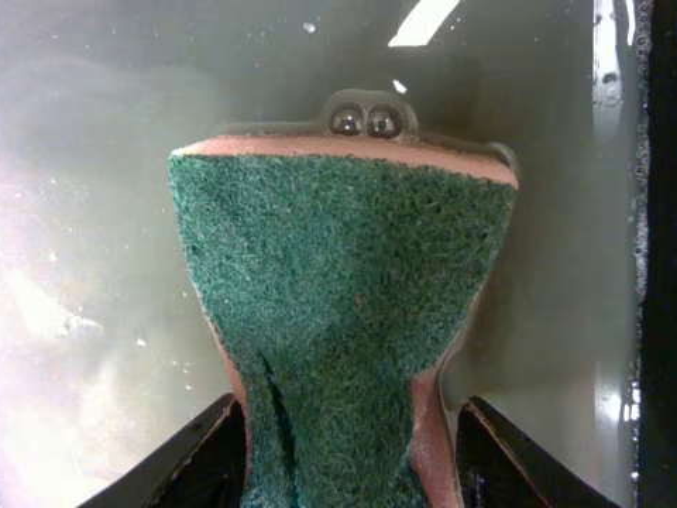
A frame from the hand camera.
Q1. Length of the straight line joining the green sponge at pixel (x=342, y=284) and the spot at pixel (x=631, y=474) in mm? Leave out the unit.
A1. 90

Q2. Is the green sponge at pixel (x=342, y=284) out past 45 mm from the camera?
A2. yes

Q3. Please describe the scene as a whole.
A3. A green and pinkish scouring sponge, narrower in the middle than at its top, lies on a wet, greyish surface that reflects light. Two bubbles sit side by side at its top edge, and dark gripper fingers are visible on either side of its lower part. A dark strip runs along the right edge of the view, with small bubbles beside it.

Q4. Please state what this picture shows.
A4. The picture shows a sponge with a green scouring side and a pinkish body, positioned between two dark gripper fingers on a wet, shiny surface.

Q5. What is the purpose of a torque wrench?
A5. A torque wrench is used to tighten a fastener to a specified torque.

